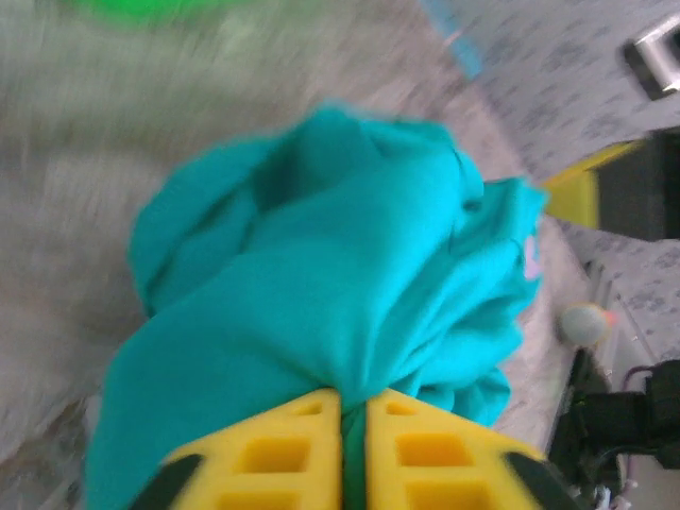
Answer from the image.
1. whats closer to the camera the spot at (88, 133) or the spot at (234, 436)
The spot at (234, 436) is closer.
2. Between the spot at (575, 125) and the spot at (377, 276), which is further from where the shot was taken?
I'd go with the spot at (575, 125).
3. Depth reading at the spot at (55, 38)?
Its depth is about 23.4 centimeters.
